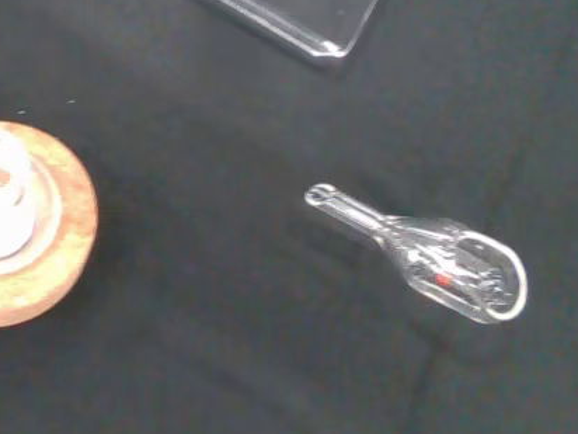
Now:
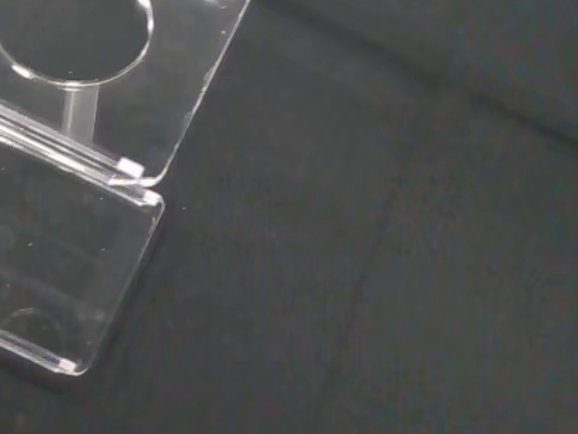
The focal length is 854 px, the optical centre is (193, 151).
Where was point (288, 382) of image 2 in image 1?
[516, 91]
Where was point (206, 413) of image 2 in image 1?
[446, 104]
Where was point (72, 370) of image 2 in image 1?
[334, 50]
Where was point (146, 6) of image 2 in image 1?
out of view
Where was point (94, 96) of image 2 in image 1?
out of view
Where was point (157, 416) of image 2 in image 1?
[405, 100]
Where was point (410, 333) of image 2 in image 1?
out of view
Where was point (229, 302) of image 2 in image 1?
[464, 21]
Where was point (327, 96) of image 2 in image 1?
out of view
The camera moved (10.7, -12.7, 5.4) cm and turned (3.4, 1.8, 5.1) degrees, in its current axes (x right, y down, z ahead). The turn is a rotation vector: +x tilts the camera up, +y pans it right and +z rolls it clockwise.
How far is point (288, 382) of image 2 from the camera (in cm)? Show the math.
Same point in image 1: (516, 91)
Lens distortion: small
With the camera's turn undone = (516, 91) rotated by (-3.4, -1.8, -5.1) degrees = (480, 115)
Disparity in y = 115 - 382 = -267 px
Pixels from centre = 115 - 151 = -36 px
Depth = (focal length * move down - pixels from centre * move ahead) / disparity = (854 * (-12.7) - (-36) * 5.4) / (-267) = (-10845.8 - (-194.4)) / (-267) = -10651.4 / (-267) = 39.9 cm
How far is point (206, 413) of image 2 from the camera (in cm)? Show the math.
Same point in image 1: (446, 104)
Lens distortion: small
With the camera's turn undone = (446, 104) rotated by (-3.4, -1.8, -5.1) degrees = (414, 134)
Disparity in y = 134 - 413 = -279 px
Pixels from centre = 134 - 151 = -17 px
Depth = (focal length * move down - pixels from centre * move ahead) / disparity = (854 * (-12.7) - (-17) * 5.4) / (-279) = (-10845.8 - (-91.8)) / (-279) = -10754 / (-279) = 38.5 cm
